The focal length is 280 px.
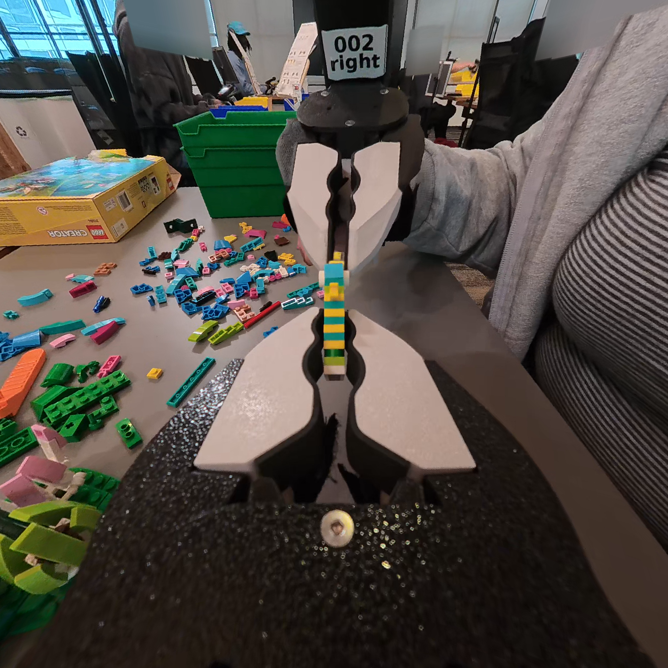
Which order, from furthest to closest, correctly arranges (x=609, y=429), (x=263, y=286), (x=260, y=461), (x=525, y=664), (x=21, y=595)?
(x=263, y=286) → (x=609, y=429) → (x=21, y=595) → (x=260, y=461) → (x=525, y=664)

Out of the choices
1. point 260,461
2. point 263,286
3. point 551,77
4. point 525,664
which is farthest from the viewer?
point 551,77

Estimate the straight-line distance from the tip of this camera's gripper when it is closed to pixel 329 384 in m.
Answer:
0.089

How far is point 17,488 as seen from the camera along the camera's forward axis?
125 millimetres

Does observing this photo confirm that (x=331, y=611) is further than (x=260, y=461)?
No

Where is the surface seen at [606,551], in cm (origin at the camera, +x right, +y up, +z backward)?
(13.7, -10.9, -14.1)

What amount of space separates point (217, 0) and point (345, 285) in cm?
755.2

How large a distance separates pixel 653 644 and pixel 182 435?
0.206 meters

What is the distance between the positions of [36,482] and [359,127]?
0.259m

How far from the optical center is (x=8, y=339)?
250mm

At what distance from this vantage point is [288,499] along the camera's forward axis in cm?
15.8

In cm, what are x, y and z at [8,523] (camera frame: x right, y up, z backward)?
(-12.6, -7.3, -10.8)

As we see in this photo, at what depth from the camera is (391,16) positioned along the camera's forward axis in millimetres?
158

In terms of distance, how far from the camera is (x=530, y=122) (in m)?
2.002

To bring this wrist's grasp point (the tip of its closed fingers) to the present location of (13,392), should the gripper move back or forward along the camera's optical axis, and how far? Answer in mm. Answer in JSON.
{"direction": "forward", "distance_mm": 62}

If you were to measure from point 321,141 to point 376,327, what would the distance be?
140 millimetres

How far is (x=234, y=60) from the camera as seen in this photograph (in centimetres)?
283.6

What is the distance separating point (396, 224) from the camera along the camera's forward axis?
0.192 metres

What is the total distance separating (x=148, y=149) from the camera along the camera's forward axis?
1636 mm

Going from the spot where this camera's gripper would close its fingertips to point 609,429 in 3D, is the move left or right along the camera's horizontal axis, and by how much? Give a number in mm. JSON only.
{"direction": "right", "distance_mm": 187}

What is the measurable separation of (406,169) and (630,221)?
0.462ft

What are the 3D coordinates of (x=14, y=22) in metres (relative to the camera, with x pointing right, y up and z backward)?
(-3.923, 3.825, -3.441)

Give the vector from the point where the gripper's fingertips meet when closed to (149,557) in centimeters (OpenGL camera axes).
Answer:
(-3.0, -4.6, 9.8)

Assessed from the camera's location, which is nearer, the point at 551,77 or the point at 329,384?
the point at 329,384

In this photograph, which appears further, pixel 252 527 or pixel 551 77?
pixel 551 77

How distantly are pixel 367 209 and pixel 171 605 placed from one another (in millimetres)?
154

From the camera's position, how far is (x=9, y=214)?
1.208 ft
